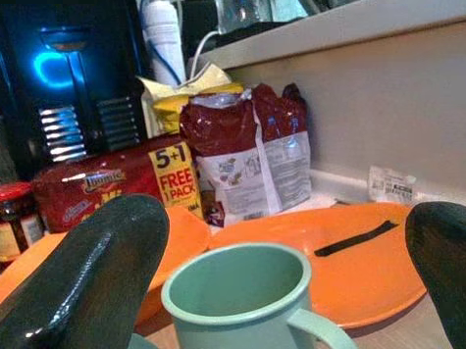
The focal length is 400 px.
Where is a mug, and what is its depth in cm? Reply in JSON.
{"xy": [242, 334], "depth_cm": 20.0}
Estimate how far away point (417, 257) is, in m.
0.10
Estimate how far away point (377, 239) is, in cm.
40.9
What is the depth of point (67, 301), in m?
0.06
